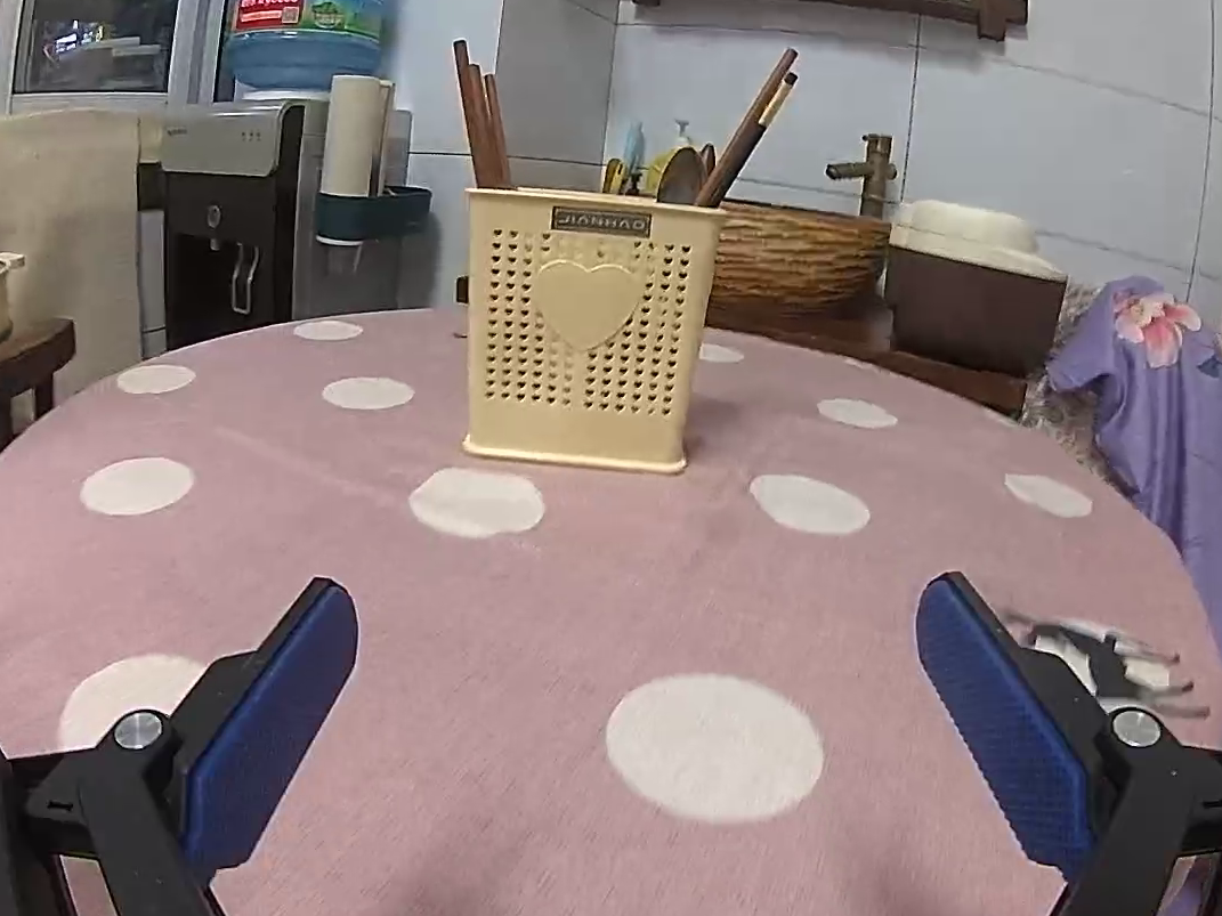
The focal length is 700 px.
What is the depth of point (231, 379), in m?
0.482
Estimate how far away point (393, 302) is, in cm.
112.2
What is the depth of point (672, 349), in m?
0.390
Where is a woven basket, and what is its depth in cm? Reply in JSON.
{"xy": [777, 254], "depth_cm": 86.7}
